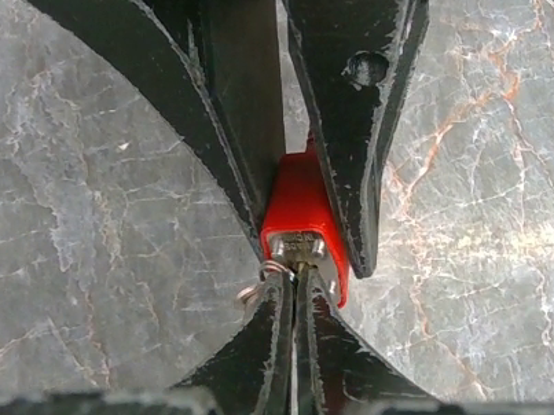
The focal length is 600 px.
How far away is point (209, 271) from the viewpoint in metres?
0.260

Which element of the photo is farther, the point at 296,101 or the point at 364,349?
the point at 296,101

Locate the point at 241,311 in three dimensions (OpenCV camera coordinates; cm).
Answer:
(-1.5, 4.4, 25.5)

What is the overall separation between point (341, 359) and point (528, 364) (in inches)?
7.42

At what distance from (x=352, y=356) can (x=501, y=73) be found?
0.757 feet

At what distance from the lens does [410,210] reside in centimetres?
26.4

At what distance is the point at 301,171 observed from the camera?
0.159m

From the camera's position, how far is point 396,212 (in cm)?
26.5

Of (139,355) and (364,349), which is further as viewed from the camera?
(139,355)

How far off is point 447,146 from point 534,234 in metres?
0.055

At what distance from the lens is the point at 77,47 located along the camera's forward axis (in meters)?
0.290

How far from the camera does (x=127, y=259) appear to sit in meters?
0.262

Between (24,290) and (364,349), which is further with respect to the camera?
(24,290)

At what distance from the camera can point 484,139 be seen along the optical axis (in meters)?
0.273

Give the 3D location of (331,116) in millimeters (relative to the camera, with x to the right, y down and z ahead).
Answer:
(11, -18, 120)

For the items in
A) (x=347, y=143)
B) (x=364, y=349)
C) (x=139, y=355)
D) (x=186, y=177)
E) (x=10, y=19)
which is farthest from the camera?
(x=10, y=19)

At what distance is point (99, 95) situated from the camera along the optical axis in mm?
283

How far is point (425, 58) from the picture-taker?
0.933ft

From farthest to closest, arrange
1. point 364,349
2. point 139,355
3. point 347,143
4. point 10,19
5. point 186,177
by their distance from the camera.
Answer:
point 10,19 → point 186,177 → point 139,355 → point 347,143 → point 364,349

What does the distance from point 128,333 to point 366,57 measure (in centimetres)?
18.5

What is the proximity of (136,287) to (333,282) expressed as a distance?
13.0 cm

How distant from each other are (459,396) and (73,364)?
0.529 ft

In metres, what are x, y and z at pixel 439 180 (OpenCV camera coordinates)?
(0.074, -0.012, 0.268)
